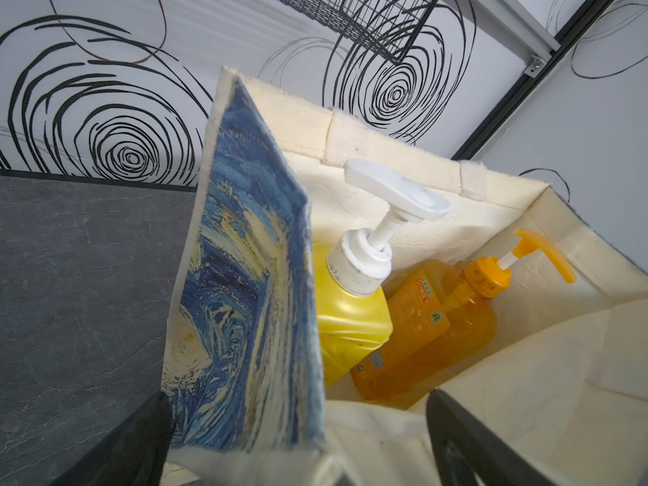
**With two side-by-side cameras at this spot, which would have the bigger pixel offset between views: the small yellow dish soap bottle located at (352, 265) or the orange bottle located at (444, 319)?**
the small yellow dish soap bottle

**If the robot kept only the left half of the image, would the orange bottle located at (444, 319) still be visible?**
no

**In a camera coordinate system whose z axis points into the scene, would the orange bottle located at (444, 319) sit at a higher z than the small yellow dish soap bottle located at (352, 265)?**
yes

